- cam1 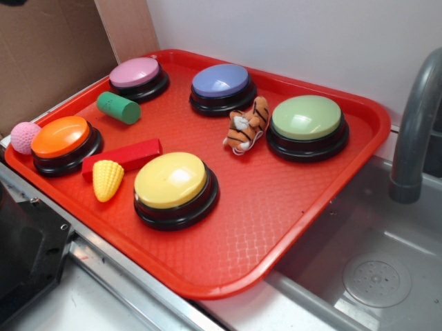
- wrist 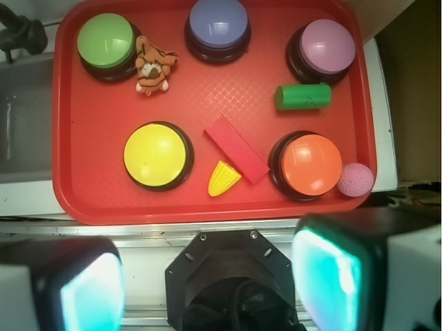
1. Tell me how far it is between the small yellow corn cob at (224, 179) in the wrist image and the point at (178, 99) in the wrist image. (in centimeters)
Somewhere around 11.9 centimeters.
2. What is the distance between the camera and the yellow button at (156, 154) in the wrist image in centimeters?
Around 25.5 centimeters.
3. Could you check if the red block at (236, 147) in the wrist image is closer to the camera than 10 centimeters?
No
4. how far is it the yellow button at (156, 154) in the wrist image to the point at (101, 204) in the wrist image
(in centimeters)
roughly 10.2 centimeters
